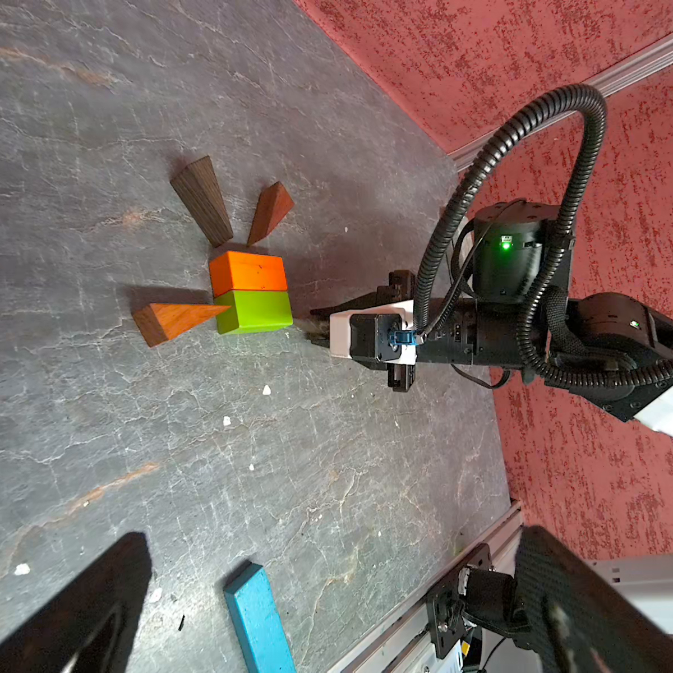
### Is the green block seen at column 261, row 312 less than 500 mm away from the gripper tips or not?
yep

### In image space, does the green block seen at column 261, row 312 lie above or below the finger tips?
The green block seen at column 261, row 312 appears above the finger tips in the 2D image.

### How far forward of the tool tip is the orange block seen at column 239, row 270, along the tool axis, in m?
0.238 m ahead.

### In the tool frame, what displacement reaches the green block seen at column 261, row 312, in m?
It's 0.061 m left, 0.041 m down and 0.232 m forward in the gripper's frame.

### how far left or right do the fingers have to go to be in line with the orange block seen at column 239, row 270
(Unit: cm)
It comes to 7.8 cm left.

